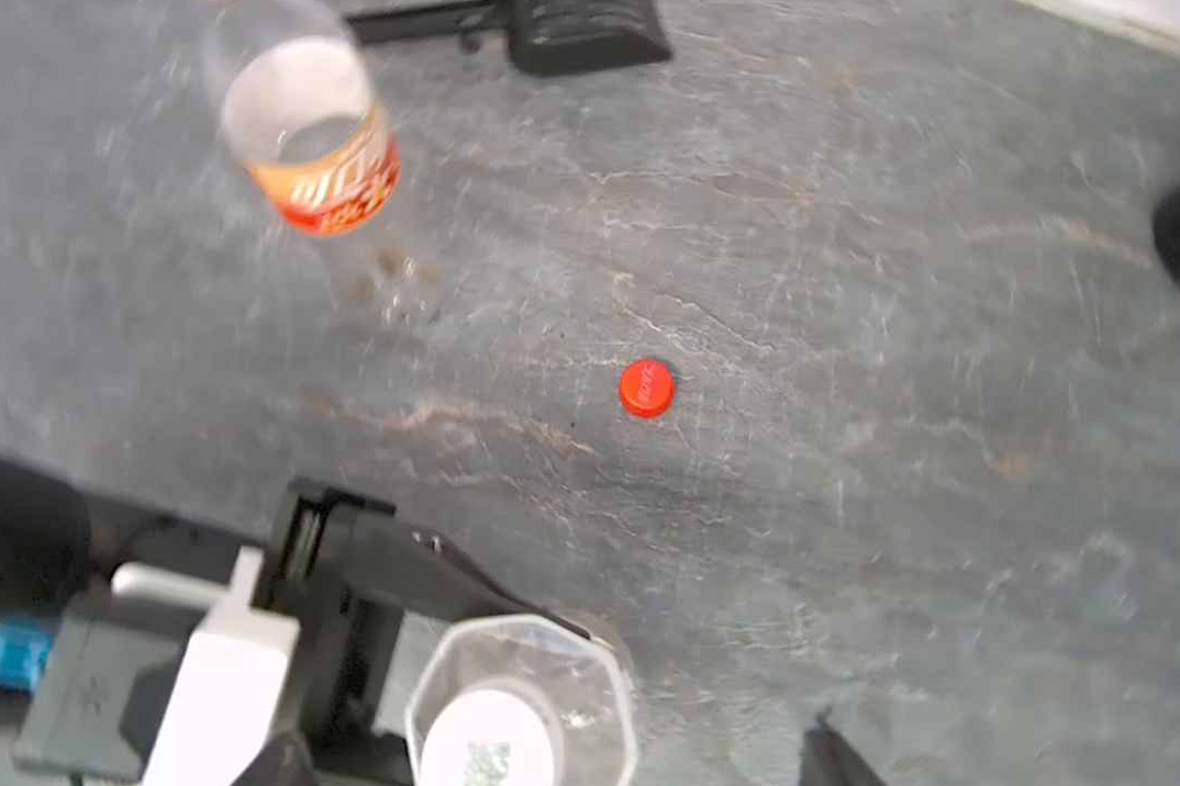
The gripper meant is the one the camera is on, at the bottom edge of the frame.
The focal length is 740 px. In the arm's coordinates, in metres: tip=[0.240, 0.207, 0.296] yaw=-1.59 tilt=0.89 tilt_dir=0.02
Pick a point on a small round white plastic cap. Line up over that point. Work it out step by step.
Small round white plastic cap: at (487, 783)
Where the gripper would land: (576, 736)
Gap right in the picture ≈ -0.016 m
Gap up in the picture ≈ -0.005 m
Picture right, in the arm's axes = (cos(yaw), sin(yaw)) = (cos(-1.59), sin(-1.59)) = (-0.019, -1.000)
Picture up, in the arm's axes = (-sin(yaw), cos(yaw)) = (1.000, -0.019)
Move = gap right × picture right + gap up × picture up = -0.016 × (-0.019, -1.000) + (-0.005) × (1.000, -0.019) = (-0.005, 0.016) m
New position = tip + move = (0.240, 0.207) + (-0.005, 0.016) = (0.235, 0.223) m
Length of the move = √((-0.005)² + 0.016²) = 0.017 m
Lined up to begin with (within 0.02 m)? 0.017 < 0.02, so yes
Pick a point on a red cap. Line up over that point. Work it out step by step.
Red cap: at (647, 381)
Where the gripper would land: (576, 736)
Gap right in the picture ≈ 0.041 m
Gap up in the picture ≈ 0.167 m
Picture right, in the arm's axes = (cos(yaw), sin(yaw)) = (cos(-1.59), sin(-1.59)) = (-0.019, -1.000)
Picture up, in the arm's axes = (-sin(yaw), cos(yaw)) = (1.000, -0.019)
Move = gap right × picture right + gap up × picture up = 0.041 × (-0.019, -1.000) + 0.167 × (1.000, -0.019) = (0.166, -0.044) m
New position = tip + move = (0.240, 0.207) + (0.166, -0.044) = (0.406, 0.163) m
Length of the move = √(0.166² + (-0.044)²) = 0.172 m
Lined up to begin with (within 0.02 m)? 0.172 ≥ 0.02, so no
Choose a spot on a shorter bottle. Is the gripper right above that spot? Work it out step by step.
Shorter bottle: at (289, 83)
Where the gripper would land: (576, 736)
Gap right in the picture ≈ -0.102 m
Gap up in the picture ≈ 0.204 m
Picture right, in the arm's axes = (cos(yaw), sin(yaw)) = (cos(-1.59), sin(-1.59)) = (-0.019, -1.000)
Picture up, in the arm's axes = (-sin(yaw), cos(yaw)) = (1.000, -0.019)
Move = gap right × picture right + gap up × picture up = -0.102 × (-0.019, -1.000) + 0.204 × (1.000, -0.019) = (0.206, 0.098) m
New position = tip + move = (0.240, 0.207) + (0.206, 0.098) = (0.446, 0.305) m
Length of the move = √(0.206² + 0.098²) = 0.228 m
Lined up (within 0.02 m)? 0.228 ≥ 0.02, so no
